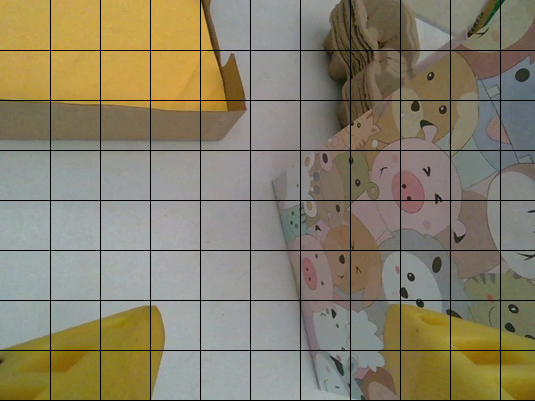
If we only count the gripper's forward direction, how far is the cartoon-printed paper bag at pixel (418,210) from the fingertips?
approximately 10.8 cm
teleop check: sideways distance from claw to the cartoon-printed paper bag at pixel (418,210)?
right 8.9 cm
